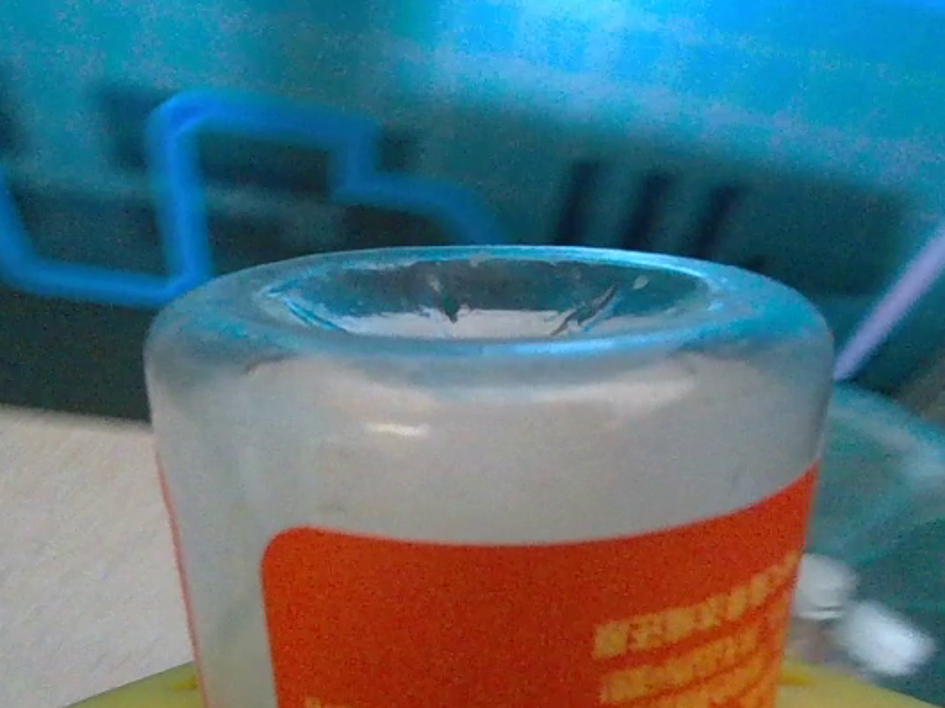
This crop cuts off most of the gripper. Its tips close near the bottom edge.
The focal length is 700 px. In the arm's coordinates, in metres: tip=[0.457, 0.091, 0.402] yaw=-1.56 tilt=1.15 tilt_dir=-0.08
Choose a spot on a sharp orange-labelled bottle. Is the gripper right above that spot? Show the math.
Sharp orange-labelled bottle: pixel (496, 580)
Where the gripper would land: (490, 683)
Gap right in the picture ≈ -0.010 m
Gap up in the picture ≈ -0.011 m (as if seen from straight overhead; perspective puts the point's pixel above the landing spot)
Picture right, in the arm's axes = (cos(yaw), sin(yaw)) = (cos(-1.56), sin(-1.56)) = (0.011, -1.000)
Picture up, in the arm's axes = (-sin(yaw), cos(yaw)) = (1.000, 0.011)
Move = gap right · picture right + gap up · picture up = -0.010 · (0.011, -1.000) + (-0.011) · (1.000, 0.011) = (-0.011, 0.010) m
Target = tip + move = (0.457, 0.091) + (-0.011, 0.010) = (0.446, 0.101) m
Distance to move = √((-0.011)² + 0.010²) = 0.015 m
Lined up (within 0.02 m)? 0.015 < 0.02, so yes
